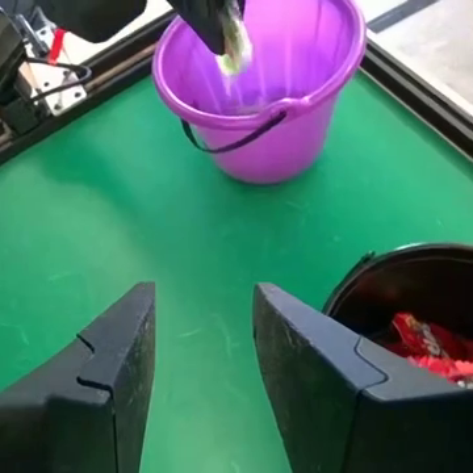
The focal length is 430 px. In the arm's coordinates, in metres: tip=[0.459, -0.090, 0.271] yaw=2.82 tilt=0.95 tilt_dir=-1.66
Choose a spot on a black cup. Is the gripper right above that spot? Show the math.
Black cup: pixel (451, 315)
Going straight down, the gripper lands at: (299, 435)
Gap right in the image ~ 0.117 m
Gap up in the image ~ 0.067 m
Image right, in the arm's axes = (cos(yaw), sin(yaw)) = (cos(2.82), sin(2.82)) = (-0.949, 0.316)
Image up, in the arm's axes = (-sin(yaw), cos(yaw)) = (-0.316, -0.949)
Move = gap right * image right + gap up * image up = 0.117 * (-0.949, 0.316) + 0.067 * (-0.316, -0.949) = (-0.132, -0.027) m
Goal = tip + move = (0.459, -0.090) + (-0.132, -0.027) = (0.327, -0.117) m
Length of the move = sqrt((-0.132)**2 + (-0.027)**2) = 0.135 m
Lined up (within 0.02 m)? 0.135 >= 0.02, so no
